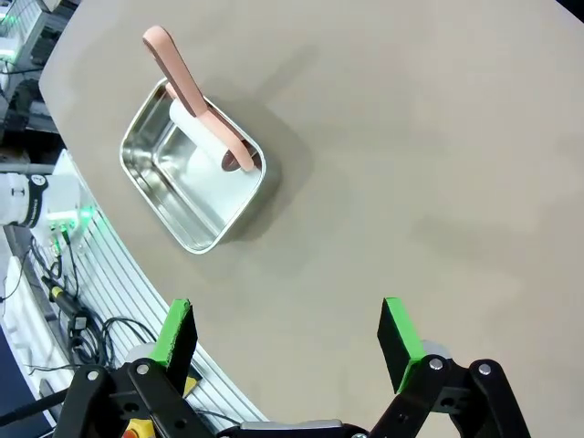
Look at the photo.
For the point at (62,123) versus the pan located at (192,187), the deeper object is the point at (62,123).
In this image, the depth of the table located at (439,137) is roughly 28.2cm.
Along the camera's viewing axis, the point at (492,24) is 25.1cm out.
